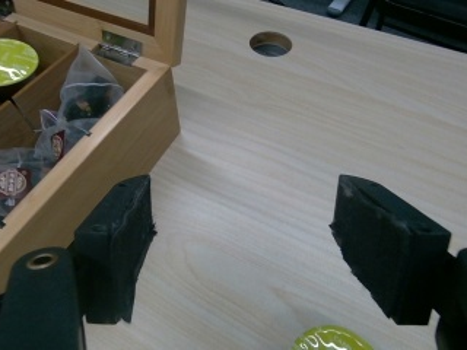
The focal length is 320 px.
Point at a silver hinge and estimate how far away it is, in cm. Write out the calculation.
Position in the image: (120, 50)
Opposite edges: (116, 60), (124, 36)
Size in the image = √((124 - 116)² + (60 - 36)²) = 25 px
Real size ≈ 1.9 cm
Depth = focal length × real size / size in the image = 320 × 1.9 / 25 = 24.3 cm
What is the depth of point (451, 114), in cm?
30.7
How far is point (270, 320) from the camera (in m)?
0.206
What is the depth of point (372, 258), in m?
0.074
